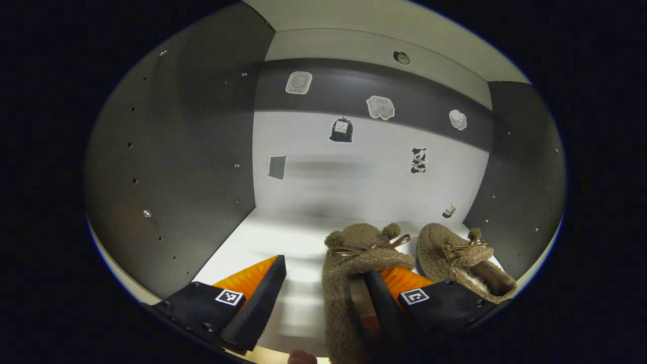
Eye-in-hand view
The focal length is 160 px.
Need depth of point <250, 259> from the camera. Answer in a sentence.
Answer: The depth is 0.189 m.
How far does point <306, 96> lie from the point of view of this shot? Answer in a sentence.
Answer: It's roughly 0.233 m from the lens.
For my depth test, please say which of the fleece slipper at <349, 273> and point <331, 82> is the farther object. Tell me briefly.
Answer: Probably point <331, 82>.
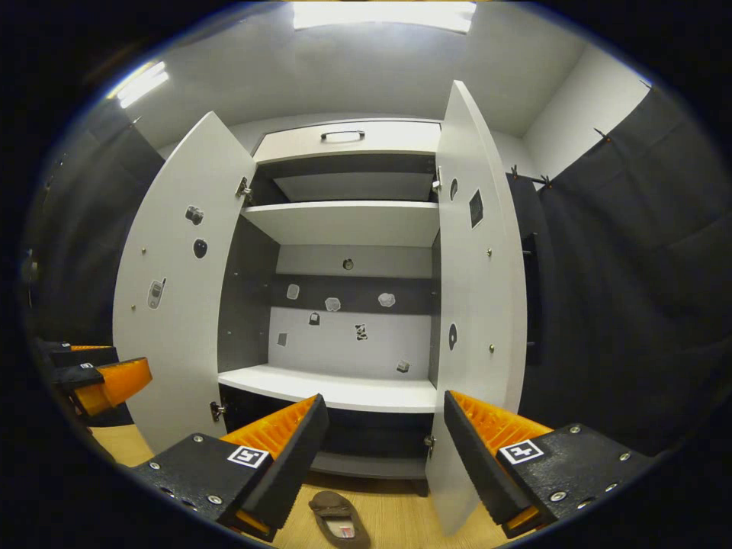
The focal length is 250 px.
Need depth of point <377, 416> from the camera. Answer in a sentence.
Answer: The depth is 0.582 m.
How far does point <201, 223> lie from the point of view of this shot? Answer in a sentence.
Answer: It's roughly 0.364 m from the lens.
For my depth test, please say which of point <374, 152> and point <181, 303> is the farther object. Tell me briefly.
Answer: Probably point <374, 152>.
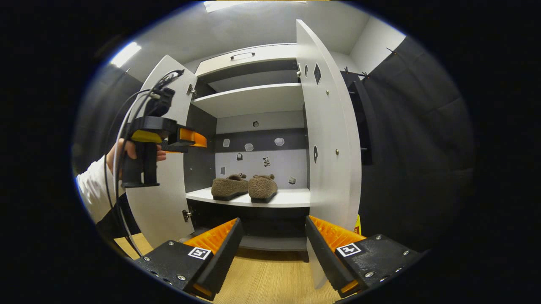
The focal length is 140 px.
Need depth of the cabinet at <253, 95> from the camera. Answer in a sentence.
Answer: The depth is 0.463 m.
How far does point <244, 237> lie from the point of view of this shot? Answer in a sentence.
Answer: It's roughly 0.409 m from the lens.
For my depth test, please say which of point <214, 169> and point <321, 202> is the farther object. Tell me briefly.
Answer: Probably point <214, 169>.
